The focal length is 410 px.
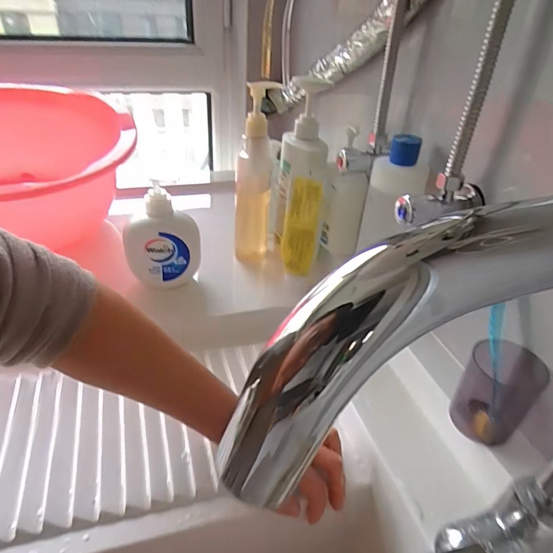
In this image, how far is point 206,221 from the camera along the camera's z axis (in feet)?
3.998

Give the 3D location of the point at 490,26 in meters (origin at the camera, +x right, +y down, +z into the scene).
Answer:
(0.177, -0.206, 0.339)

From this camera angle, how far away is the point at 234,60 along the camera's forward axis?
1051 millimetres

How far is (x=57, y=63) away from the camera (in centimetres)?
89.3

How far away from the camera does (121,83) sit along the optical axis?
0.927 m

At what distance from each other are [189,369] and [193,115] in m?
0.872

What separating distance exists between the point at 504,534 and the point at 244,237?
0.533m

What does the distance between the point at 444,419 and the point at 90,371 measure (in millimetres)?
351

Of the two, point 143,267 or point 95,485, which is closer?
point 95,485

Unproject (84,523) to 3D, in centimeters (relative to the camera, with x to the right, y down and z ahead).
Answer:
(-16.8, 21.6, 35.8)

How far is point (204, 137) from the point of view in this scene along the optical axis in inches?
44.32

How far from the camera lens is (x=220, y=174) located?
987mm

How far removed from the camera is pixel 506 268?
0.090 m

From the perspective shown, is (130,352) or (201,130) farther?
(201,130)

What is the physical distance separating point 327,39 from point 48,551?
94.9 centimetres

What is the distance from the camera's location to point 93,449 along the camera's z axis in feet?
1.297

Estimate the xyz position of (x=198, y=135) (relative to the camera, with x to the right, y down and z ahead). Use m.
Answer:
(-0.216, -0.387, 1.129)

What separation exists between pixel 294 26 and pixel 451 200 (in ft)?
2.027

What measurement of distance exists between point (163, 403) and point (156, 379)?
1.08 inches

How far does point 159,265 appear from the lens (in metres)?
0.582

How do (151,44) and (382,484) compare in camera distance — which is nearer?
(382,484)

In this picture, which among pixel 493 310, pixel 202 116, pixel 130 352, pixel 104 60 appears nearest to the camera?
pixel 130 352

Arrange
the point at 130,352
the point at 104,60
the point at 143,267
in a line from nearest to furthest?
the point at 130,352, the point at 143,267, the point at 104,60
